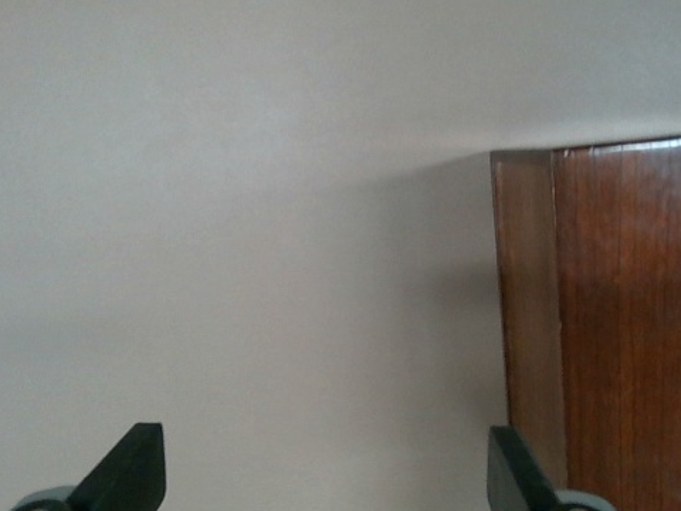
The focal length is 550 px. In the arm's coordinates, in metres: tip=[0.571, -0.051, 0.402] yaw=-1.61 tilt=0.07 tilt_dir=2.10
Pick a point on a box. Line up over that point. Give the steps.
Box: pixel (668, 342)
Going straight down, the gripper lands at: (374, 258)
Gap right in the picture ≈ 0.197 m
Gap up in the picture ≈ -0.025 m
Picture right, in the arm's axes = (cos(yaw), sin(yaw)) = (cos(-1.61), sin(-1.61)) = (-0.039, -0.999)
Picture up, in the arm's axes = (-sin(yaw), cos(yaw)) = (0.999, -0.039)
Move = gap right · picture right + gap up · picture up = 0.197 · (-0.039, -0.999) + (-0.025) · (0.999, -0.039) = (-0.033, -0.196) m
Goal = tip + move = (0.571, -0.051) + (-0.033, -0.196) = (0.538, -0.247) m
Distance to move = √((-0.033)² + (-0.196)²) = 0.199 m
Lined up before the move (within 0.02 m)? 0.199 ≥ 0.02, so no
